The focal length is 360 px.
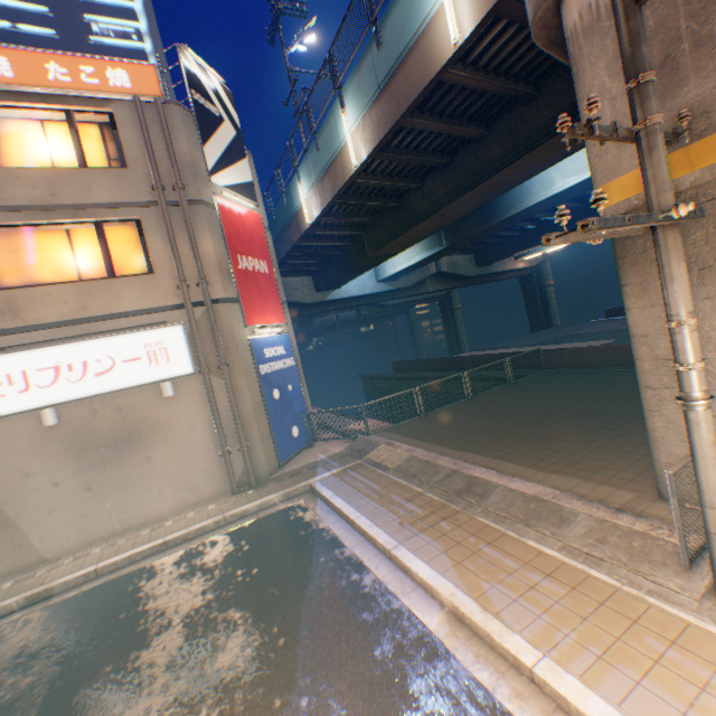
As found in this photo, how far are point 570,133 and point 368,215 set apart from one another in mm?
15240

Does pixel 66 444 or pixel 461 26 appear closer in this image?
pixel 461 26

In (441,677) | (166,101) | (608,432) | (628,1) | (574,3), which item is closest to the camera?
(628,1)

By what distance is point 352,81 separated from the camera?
11273 mm

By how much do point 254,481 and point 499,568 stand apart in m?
7.66

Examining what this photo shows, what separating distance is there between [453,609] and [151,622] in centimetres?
505

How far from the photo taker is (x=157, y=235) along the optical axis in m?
10.3

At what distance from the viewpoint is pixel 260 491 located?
10336 mm

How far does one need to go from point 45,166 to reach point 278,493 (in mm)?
10932

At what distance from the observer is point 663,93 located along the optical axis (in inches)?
176

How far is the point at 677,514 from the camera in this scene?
412cm

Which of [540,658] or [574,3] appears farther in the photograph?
[574,3]

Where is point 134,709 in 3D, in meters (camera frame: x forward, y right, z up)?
(4.48, -2.79, -4.40)

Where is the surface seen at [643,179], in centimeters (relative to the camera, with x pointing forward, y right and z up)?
(344, 275, 172)

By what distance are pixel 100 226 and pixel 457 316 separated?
1923 inches

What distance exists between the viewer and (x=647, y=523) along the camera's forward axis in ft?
16.6

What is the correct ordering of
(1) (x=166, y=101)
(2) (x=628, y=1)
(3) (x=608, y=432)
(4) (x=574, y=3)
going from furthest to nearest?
(1) (x=166, y=101)
(3) (x=608, y=432)
(4) (x=574, y=3)
(2) (x=628, y=1)

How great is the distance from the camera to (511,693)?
3.68 metres

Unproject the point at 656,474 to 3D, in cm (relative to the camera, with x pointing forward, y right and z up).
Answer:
(564, 470, -184)

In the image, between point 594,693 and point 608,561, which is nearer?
point 594,693

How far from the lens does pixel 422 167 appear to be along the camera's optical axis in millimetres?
13391

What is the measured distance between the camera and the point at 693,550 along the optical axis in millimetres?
4281

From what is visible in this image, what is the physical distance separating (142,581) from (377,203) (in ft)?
49.5
